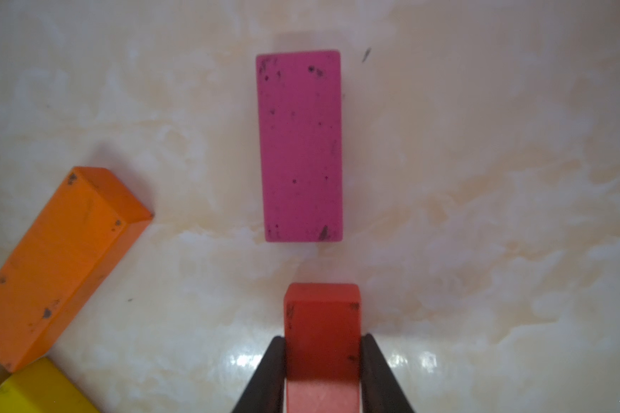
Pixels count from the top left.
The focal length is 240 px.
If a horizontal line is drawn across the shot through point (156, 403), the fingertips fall above it.
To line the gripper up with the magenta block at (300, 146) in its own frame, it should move 0.7cm left and 7.0cm up.
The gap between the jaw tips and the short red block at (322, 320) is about 1.7cm.
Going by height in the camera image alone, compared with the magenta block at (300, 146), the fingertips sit lower.
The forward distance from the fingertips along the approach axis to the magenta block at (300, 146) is 2.2cm.
